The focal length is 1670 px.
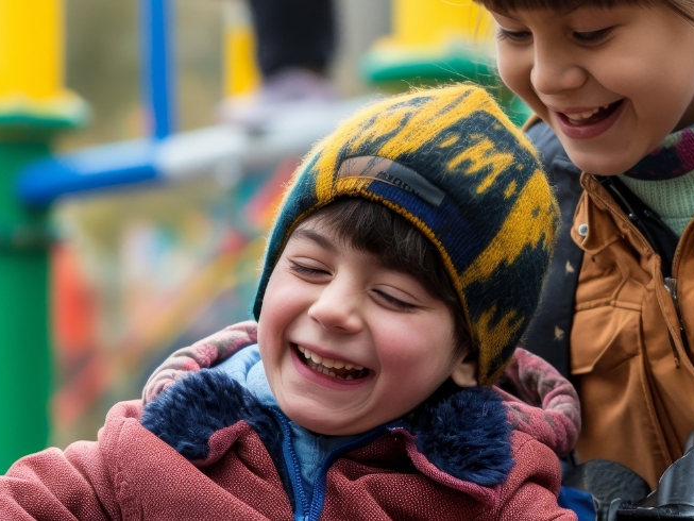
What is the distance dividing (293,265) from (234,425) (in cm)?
16

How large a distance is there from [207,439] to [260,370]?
0.49 ft

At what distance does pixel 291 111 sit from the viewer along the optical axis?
4521 mm

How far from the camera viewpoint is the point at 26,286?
208 inches

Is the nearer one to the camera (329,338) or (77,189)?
(329,338)

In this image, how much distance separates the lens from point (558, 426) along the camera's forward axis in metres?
1.63

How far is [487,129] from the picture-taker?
62.6 inches

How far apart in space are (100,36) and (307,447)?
27.8 ft

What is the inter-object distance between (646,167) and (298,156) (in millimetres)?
3013

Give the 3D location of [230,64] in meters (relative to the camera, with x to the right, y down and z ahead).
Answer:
(-0.53, -0.88, 7.52)

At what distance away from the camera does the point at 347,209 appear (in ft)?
4.96

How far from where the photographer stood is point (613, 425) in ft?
5.92

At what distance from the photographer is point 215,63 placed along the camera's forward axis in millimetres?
10235

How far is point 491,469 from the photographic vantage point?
1501 mm

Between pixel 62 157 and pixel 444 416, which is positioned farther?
pixel 62 157

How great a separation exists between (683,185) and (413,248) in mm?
399

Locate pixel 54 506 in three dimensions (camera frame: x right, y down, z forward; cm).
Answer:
(-25, 21, 143)

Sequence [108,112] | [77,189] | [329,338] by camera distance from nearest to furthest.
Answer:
[329,338], [77,189], [108,112]

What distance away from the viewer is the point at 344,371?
153 cm

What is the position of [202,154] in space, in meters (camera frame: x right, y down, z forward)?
(-0.42, -0.31, 4.85)

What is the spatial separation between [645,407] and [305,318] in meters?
0.45

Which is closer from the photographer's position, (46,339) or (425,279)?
(425,279)

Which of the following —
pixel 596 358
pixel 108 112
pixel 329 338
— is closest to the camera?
pixel 329 338
